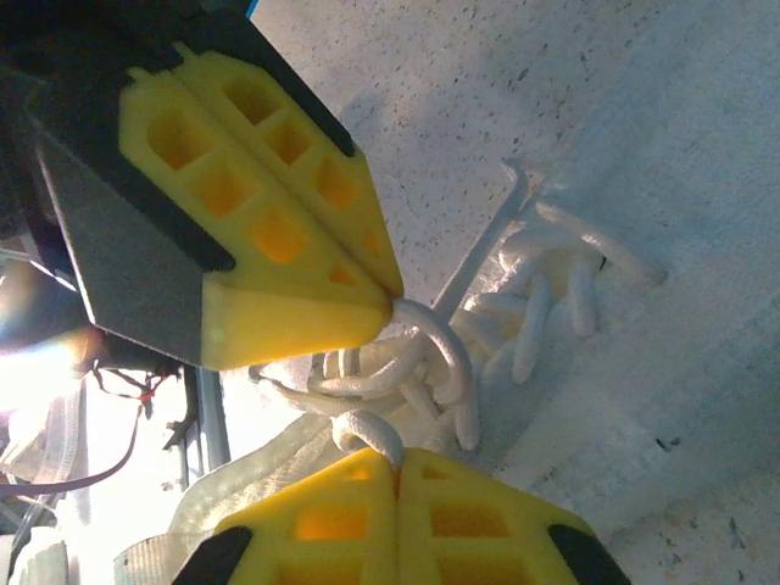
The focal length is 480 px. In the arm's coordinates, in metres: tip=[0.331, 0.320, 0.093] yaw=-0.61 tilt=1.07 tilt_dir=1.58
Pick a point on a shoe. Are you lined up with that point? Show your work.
Shoe: pixel (695, 233)
Going straight down, the gripper lands at: (531, 470)
Gap right in the image ≈ 0.048 m
Gap up in the image ≈ 0.052 m
Image right, in the arm's axes = (cos(yaw), sin(yaw)) = (cos(-0.61), sin(-0.61)) = (0.820, -0.573)
Image up, in the arm's axes = (-sin(yaw), cos(yaw)) = (0.573, 0.820)
Move = gap right × image right + gap up × image up = 0.048 × (0.820, -0.573) + 0.052 × (0.573, 0.820) = (0.069, 0.015) m
Target = tip + move = (0.331, 0.320) + (0.069, 0.015) = (0.400, 0.335) m
Length of the move = √(0.069² + 0.015²) = 0.071 m
Lined up (within 0.02 m)? 0.071 ≥ 0.02, so no
